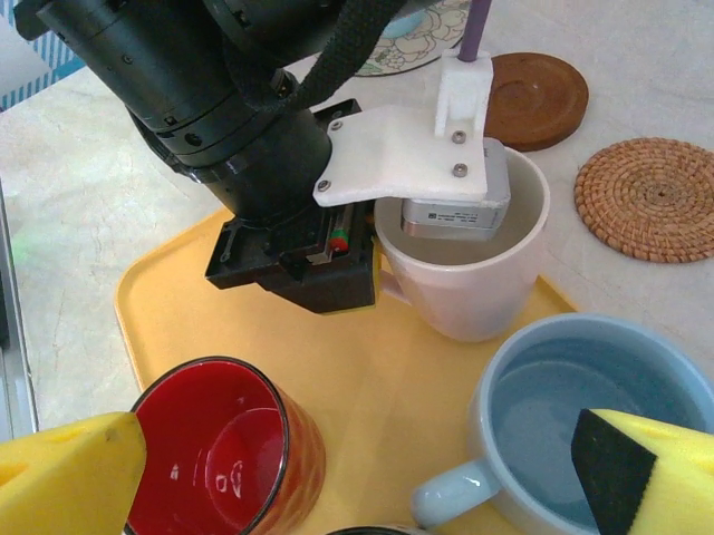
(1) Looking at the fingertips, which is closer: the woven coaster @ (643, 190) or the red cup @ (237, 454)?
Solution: The red cup.
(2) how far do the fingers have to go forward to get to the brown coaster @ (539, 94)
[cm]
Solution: About 32.8 centimeters.
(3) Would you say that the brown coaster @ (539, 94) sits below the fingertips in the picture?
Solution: No.
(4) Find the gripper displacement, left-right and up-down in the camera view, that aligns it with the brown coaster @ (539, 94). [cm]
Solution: 15.5 centimeters right; 4.3 centimeters up.
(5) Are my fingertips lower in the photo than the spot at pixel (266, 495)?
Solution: No.
